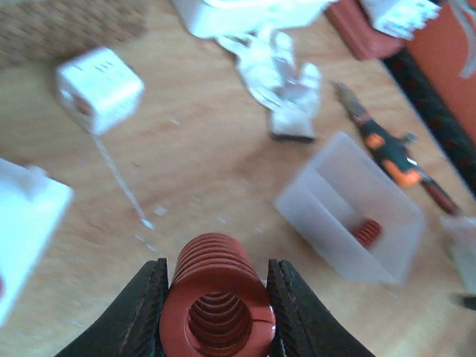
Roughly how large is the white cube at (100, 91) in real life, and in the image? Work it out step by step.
Actual size ≈ 7.7 cm
Edge pixels: (73, 59), (125, 119)
Size in pixels = √((125 - 73)² + (119 - 59)²) = 79 px
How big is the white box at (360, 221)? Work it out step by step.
Actual size ≈ 15.1 cm
Edge pixels: (306, 165), (407, 271)
Size in pixels = √((407 - 306)² + (271 - 165)²) = 146 px
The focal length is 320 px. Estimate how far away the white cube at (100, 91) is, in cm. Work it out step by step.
Distance = focal length × actual size / size in pixels = 320 × 7.7 / 79 = 31.2 cm
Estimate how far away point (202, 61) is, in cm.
44.1
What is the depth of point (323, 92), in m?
0.517
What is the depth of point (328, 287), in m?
0.373
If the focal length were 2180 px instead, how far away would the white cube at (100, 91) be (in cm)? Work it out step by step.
Distance = focal length × actual size / size in pixels = 2180 × 7.7 / 79 = 212.5 cm
